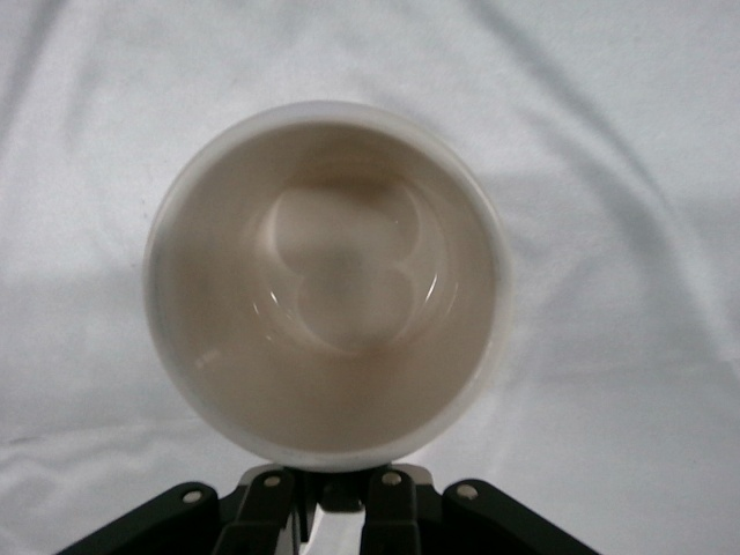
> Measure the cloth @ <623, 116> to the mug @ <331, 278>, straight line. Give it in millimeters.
207 mm.
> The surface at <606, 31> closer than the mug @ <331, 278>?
No.
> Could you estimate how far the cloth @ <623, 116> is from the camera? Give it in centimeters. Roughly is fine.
26 cm.
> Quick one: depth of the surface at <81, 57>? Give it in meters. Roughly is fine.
0.27 m.
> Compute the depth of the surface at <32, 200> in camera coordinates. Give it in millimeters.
288 mm.
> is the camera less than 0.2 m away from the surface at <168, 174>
No.
